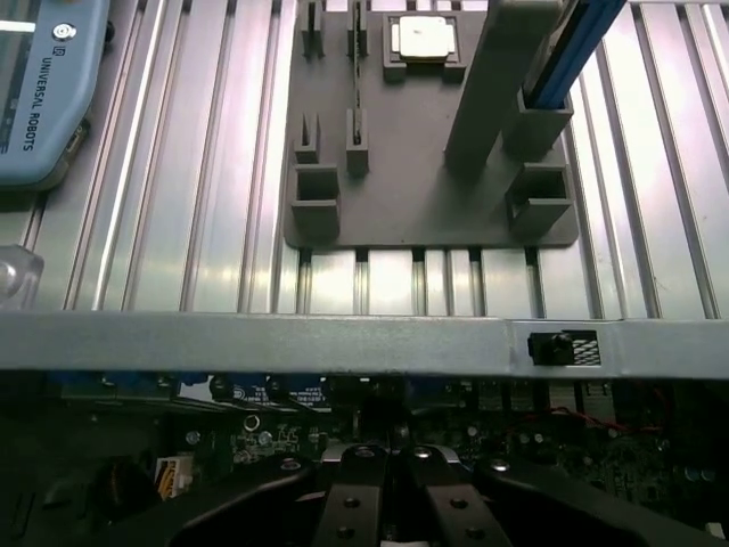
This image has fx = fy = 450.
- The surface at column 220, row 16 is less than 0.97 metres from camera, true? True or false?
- True
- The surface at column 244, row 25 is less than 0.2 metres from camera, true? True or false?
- False
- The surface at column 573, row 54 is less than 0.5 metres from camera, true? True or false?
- True
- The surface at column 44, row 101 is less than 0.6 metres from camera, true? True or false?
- True
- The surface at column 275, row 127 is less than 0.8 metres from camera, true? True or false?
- True
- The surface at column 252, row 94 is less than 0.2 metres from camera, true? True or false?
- False
